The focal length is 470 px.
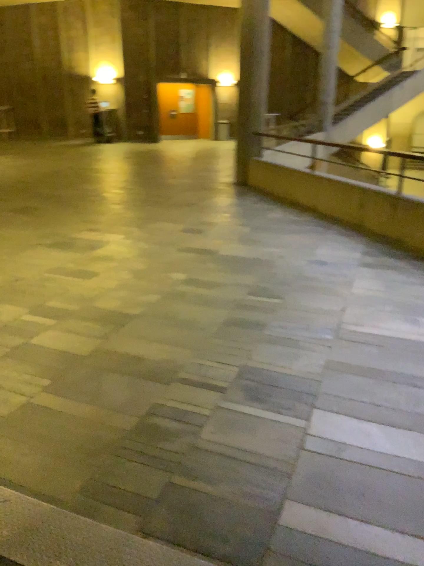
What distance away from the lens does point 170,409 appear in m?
2.32

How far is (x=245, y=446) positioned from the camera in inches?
82.0

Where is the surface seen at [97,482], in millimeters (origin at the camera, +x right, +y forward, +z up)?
(-451, 1873, -812)

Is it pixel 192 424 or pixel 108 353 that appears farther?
pixel 108 353

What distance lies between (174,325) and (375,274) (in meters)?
1.98

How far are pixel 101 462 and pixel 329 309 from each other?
2.04 m

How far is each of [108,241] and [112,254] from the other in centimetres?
41

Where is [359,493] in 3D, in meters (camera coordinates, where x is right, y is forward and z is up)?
(0.58, 1.84, -0.84)

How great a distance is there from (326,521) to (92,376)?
1416 mm

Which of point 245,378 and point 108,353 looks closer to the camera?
point 245,378

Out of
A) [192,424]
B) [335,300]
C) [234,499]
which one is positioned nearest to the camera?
[234,499]

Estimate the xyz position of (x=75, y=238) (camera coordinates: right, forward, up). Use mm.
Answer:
(-1412, 4910, 394)

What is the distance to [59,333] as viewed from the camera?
3.03 m

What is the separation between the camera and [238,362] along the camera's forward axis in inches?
108

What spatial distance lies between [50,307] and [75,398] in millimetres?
1182

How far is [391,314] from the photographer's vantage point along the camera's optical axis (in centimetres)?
338

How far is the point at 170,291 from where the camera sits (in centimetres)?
369

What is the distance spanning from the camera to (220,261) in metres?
4.38

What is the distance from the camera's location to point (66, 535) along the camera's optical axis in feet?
5.36

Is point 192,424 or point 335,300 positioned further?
point 335,300

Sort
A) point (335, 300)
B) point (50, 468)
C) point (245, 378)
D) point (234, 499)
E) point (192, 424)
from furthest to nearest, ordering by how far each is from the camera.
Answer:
point (335, 300), point (245, 378), point (192, 424), point (50, 468), point (234, 499)

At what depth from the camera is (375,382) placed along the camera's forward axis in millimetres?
2557

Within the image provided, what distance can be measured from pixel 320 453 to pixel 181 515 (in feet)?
2.20
